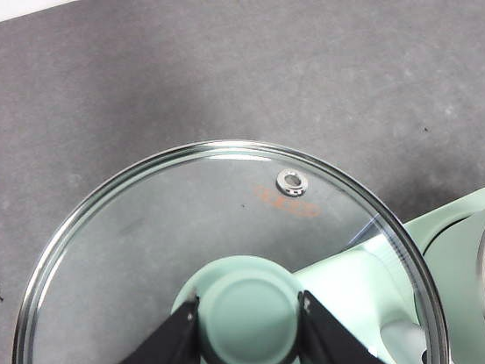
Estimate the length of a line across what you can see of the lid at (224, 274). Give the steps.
Real size ≈ 14.7 cm
Edges: (30, 282), (425, 267)
Size in the image = √((425 - 30)² + (282 - 267)²) = 395 px
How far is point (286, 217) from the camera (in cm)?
39.5
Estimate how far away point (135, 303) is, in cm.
36.2
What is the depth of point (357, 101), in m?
0.45
